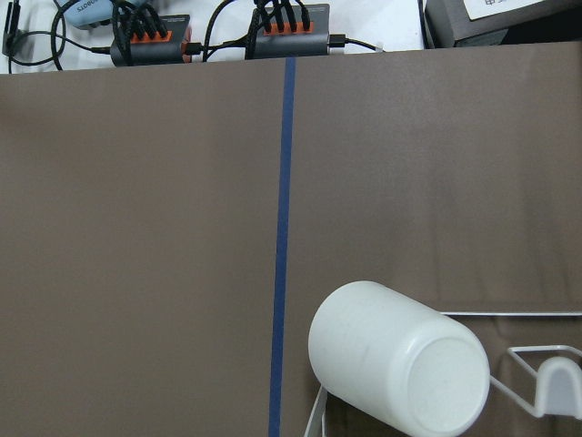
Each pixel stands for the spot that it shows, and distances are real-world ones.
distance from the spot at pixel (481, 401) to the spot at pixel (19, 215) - 437 mm
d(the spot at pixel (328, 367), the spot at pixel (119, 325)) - 232 mm
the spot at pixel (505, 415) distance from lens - 327 mm
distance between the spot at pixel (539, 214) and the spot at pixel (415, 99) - 141 mm
